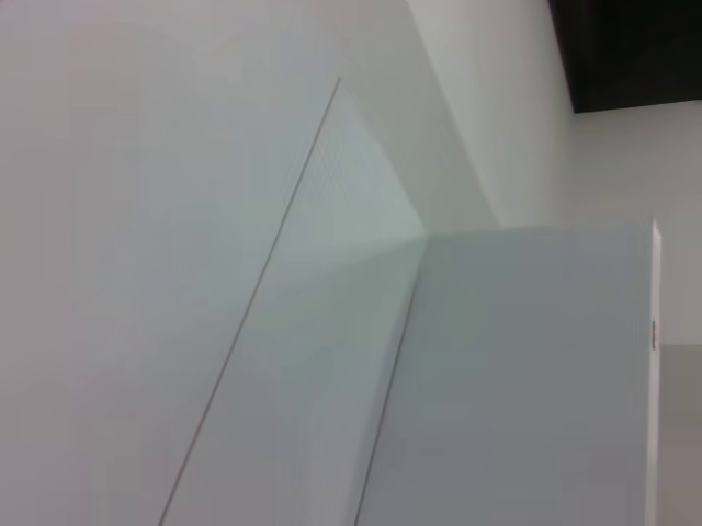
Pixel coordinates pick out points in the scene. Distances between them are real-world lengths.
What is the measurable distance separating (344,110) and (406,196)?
0.798ft

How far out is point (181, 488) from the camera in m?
0.67

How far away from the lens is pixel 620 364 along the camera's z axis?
0.93 meters

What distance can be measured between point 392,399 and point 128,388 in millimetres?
528

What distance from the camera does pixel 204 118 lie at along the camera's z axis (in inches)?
28.60

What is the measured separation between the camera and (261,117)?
81.9 centimetres

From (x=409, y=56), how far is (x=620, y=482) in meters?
0.81

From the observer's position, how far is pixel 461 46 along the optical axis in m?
1.53

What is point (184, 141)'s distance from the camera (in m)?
0.70

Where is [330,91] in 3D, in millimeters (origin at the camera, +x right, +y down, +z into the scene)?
(-19, -255, 974)

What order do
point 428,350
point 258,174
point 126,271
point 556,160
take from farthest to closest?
1. point 556,160
2. point 428,350
3. point 258,174
4. point 126,271

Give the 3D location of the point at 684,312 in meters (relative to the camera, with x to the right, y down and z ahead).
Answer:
(1.043, 0.143, 2.063)

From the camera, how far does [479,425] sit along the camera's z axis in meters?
0.97

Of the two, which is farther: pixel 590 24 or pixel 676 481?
pixel 590 24

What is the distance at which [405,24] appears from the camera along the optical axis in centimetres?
123.7

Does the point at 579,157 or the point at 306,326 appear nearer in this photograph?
the point at 306,326

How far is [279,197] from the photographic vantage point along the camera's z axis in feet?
2.76

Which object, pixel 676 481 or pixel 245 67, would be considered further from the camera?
pixel 676 481

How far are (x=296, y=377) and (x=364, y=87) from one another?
494 mm

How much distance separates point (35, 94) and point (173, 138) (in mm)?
157

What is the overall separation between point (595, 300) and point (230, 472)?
59.6 cm

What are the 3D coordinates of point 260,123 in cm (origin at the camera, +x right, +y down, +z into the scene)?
(-10.2, -17.5, 81.7)

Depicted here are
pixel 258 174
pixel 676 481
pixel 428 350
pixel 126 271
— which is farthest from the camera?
pixel 676 481
